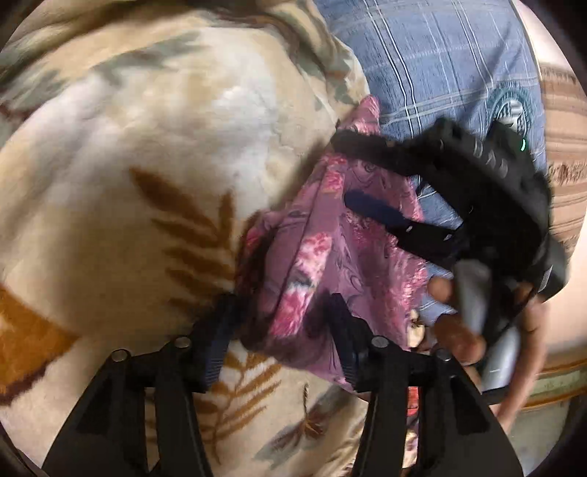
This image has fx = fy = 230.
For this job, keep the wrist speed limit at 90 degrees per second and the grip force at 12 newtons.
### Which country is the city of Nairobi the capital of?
Nairobi is the capital of Kenya.

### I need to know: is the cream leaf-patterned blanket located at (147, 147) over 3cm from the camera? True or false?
True

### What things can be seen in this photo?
Patterned fabrics, a crumpled floral cloth, gripper jaws and part of another robot arm

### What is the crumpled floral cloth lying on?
A leaf-patterned fabric

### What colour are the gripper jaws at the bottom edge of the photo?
The gripper jaws are black.

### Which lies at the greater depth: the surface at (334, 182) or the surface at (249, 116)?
The surface at (334, 182)

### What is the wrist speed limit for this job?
The wrist speed limit is 90 degrees per second.

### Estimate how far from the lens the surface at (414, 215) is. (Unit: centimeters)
18.2cm

